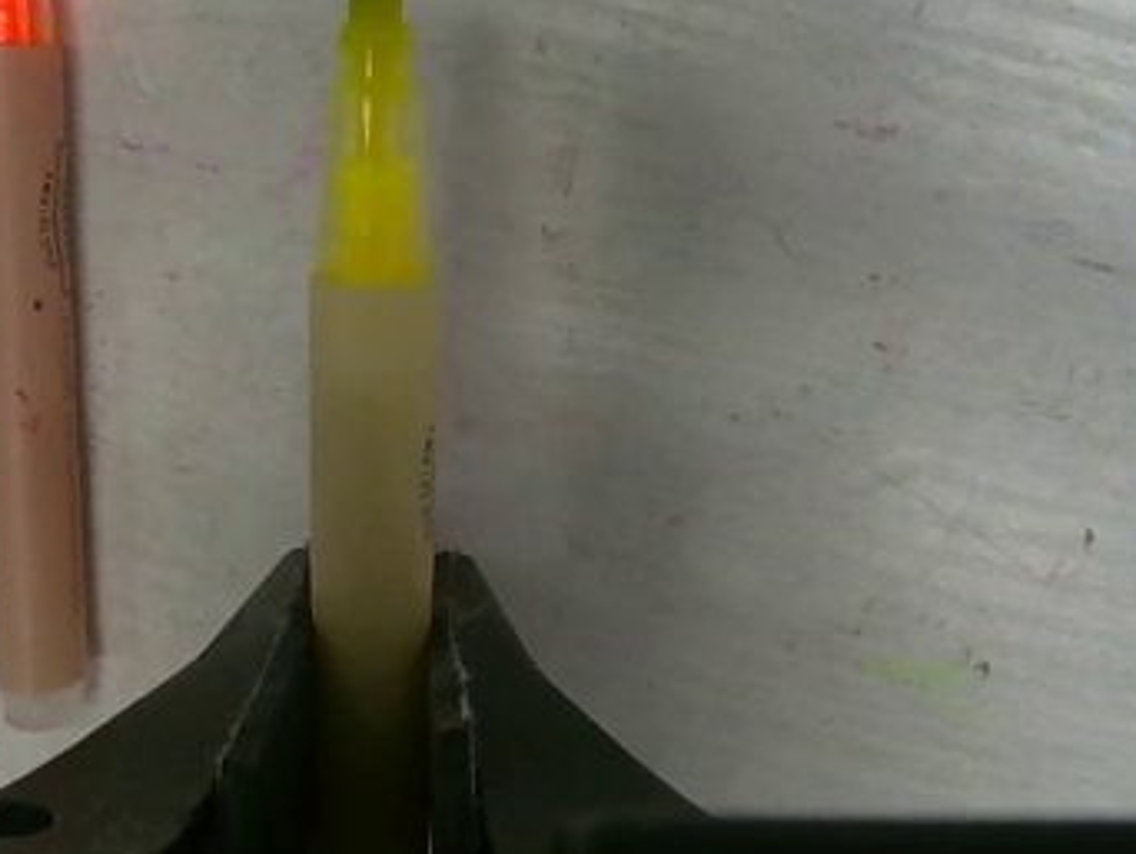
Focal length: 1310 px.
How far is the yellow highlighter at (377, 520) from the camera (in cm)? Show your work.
Real span ≈ 1.0 cm
Endpoints: (313, 520), (430, 520)
Span in pixels = 430 − 313 = 117 px
Depth = focal length × real span / span in pixels = 1310 × 1.0 / 117 = 11.2 cm
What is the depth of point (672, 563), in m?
0.143
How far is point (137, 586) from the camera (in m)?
0.161
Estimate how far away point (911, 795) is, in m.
0.144
